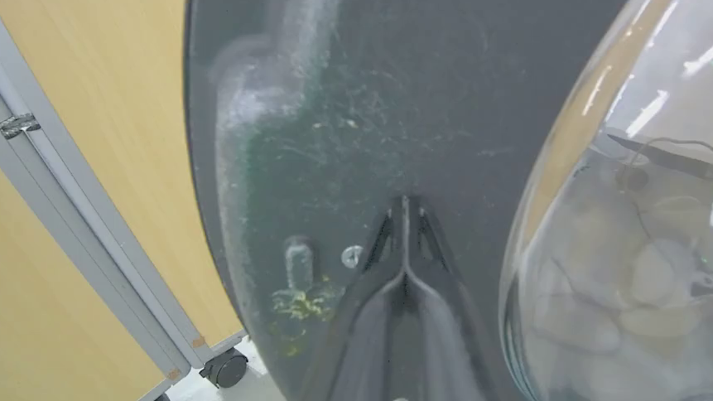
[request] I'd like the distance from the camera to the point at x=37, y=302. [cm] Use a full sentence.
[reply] Along the camera's viewing axis, the point at x=37, y=302 is 52.8 centimetres out.
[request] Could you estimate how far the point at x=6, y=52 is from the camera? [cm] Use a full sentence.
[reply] The point at x=6, y=52 sits 41.2 centimetres from the camera.
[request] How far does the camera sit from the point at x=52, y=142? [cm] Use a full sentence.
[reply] The range from the camera to the point at x=52, y=142 is 46.2 centimetres.
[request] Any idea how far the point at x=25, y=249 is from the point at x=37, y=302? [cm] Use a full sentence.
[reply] From the point at x=25, y=249 to the point at x=37, y=302 it is 7.5 centimetres.
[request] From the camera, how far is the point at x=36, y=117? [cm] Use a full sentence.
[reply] The camera is separated from the point at x=36, y=117 by 44.6 centimetres.
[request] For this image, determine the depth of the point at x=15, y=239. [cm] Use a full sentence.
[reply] The camera sees the point at x=15, y=239 at a depth of 48.6 centimetres.
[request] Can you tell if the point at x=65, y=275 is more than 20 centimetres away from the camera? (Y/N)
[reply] Y
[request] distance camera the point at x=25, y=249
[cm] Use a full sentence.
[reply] From the lens, the point at x=25, y=249 is about 49.5 centimetres away.
